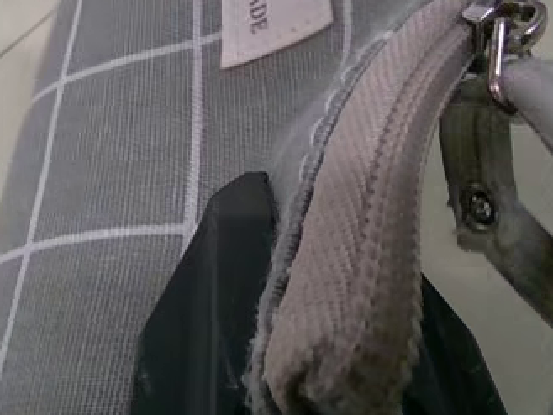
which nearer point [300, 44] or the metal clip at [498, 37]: metal clip at [498, 37]
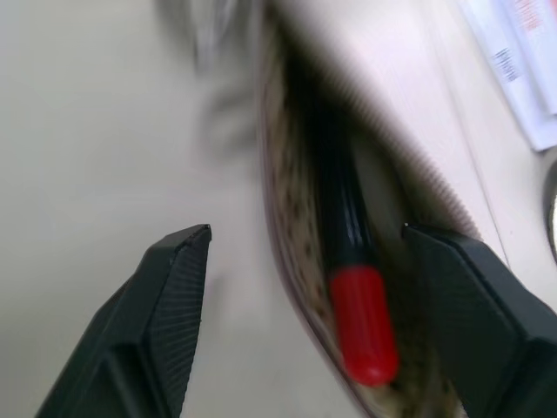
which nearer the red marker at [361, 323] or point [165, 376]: point [165, 376]
